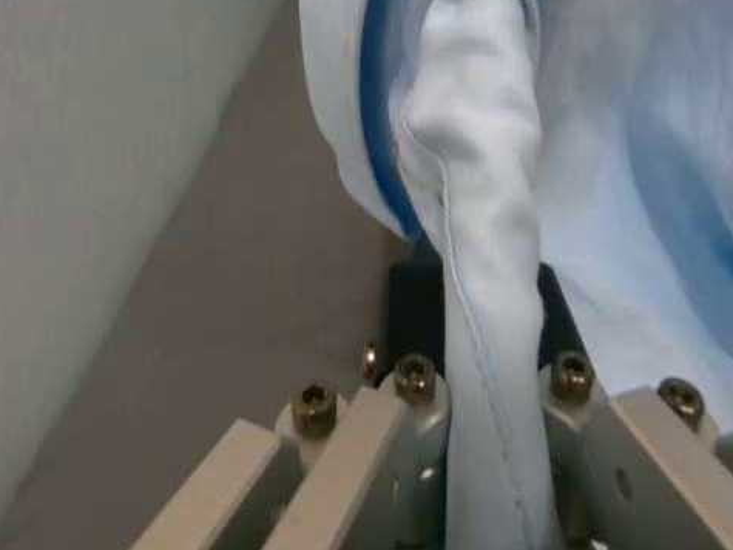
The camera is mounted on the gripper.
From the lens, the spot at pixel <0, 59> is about 431 millimeters away.
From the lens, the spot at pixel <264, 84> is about 630 millimeters away.
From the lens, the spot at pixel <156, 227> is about 581 millimeters away.
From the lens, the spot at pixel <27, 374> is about 485 millimeters away.
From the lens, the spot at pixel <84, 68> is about 489 millimeters away.
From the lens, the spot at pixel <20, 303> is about 470 millimeters away.
